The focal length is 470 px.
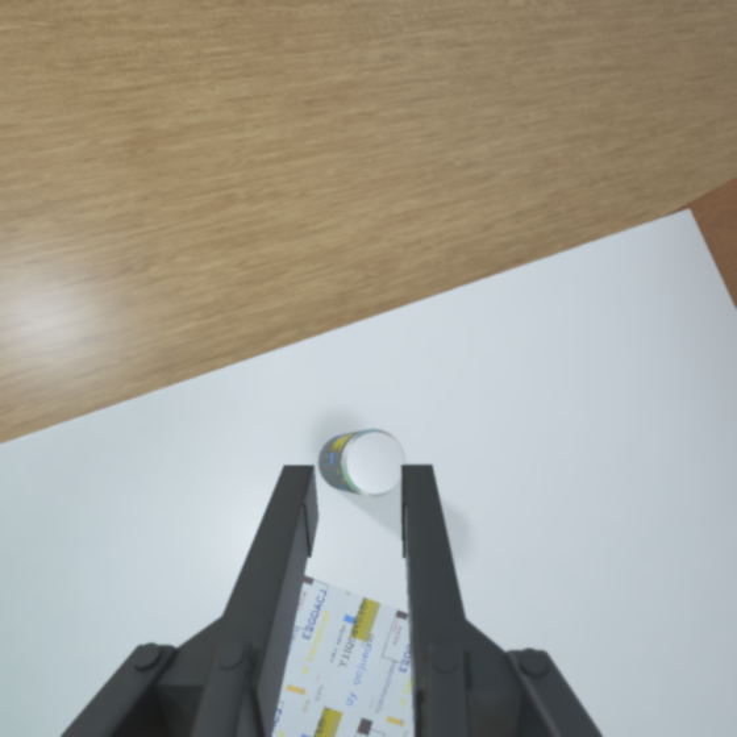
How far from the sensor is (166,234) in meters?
1.418

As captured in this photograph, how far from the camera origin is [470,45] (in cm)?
192.4

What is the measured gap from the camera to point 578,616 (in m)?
0.628

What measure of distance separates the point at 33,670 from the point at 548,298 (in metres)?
0.753

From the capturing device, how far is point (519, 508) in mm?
631

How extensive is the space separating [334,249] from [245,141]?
455 millimetres

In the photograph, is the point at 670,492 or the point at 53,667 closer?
the point at 53,667

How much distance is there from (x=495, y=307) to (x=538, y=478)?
24.6 centimetres

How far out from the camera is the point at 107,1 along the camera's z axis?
149.5 centimetres

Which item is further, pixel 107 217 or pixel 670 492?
pixel 107 217

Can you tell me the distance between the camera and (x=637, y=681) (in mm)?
637

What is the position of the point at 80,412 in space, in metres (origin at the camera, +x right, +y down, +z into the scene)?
(-0.770, 0.118, 1.265)

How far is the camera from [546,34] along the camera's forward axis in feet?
6.791

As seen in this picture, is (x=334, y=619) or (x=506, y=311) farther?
(x=506, y=311)

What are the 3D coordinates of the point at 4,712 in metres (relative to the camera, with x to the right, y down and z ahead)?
(-0.334, 0.316, 0.434)

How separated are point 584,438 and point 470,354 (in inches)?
8.39

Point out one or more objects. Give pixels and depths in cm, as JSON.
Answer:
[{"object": "can", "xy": [362, 462], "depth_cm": 45.3}]

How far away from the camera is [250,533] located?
525 mm
